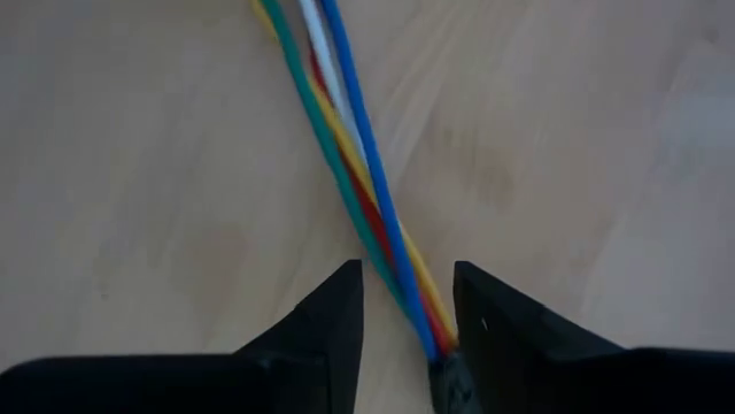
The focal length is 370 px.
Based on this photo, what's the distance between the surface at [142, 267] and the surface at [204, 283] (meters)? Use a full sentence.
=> The surface at [142, 267] and the surface at [204, 283] are 0.023 meters apart.
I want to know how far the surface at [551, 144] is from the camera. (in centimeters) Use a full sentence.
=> The camera is separated from the surface at [551, 144] by 16.3 centimeters.
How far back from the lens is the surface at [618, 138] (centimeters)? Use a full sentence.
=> The z-distance from the camera to the surface at [618, 138] is 16.8 centimeters.
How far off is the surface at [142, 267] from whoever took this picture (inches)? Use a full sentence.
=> From the viewpoint of this photo, the surface at [142, 267] is 5.4 inches away.
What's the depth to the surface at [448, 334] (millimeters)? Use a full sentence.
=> The distance between the lens and the surface at [448, 334] is 142 millimeters.
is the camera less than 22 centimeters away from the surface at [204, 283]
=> yes
